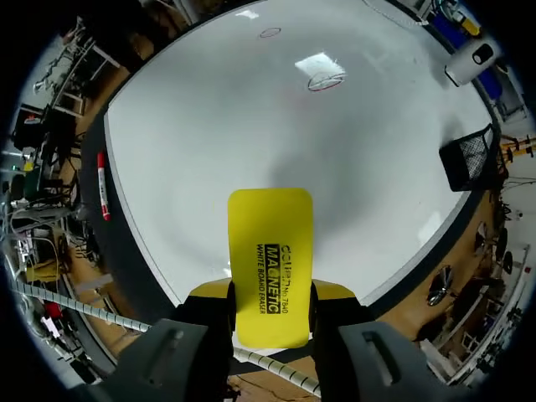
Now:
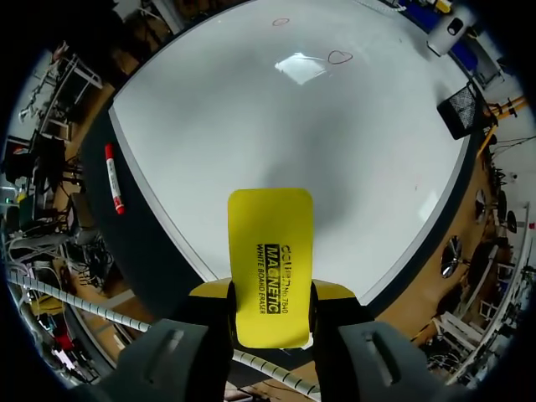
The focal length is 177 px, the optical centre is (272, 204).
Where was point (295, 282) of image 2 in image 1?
moved
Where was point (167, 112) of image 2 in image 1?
[145, 135]
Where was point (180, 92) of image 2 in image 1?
[157, 115]
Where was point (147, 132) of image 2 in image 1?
[129, 152]
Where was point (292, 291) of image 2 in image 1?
moved
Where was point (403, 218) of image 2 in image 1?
[351, 279]
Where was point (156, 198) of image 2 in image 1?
[131, 216]
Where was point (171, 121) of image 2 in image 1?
[146, 145]
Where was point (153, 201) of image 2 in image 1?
[130, 218]
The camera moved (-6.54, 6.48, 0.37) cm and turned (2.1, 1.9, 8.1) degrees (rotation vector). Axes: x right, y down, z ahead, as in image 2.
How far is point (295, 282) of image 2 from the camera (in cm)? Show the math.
Match in image 1: it moved, so can't triangulate
Depth by eye ≈ 8.6 cm
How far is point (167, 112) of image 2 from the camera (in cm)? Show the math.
Match in image 1: (145, 135)
Lens distortion: too large to triangulate
Depth by eye ≈ 20.1 cm
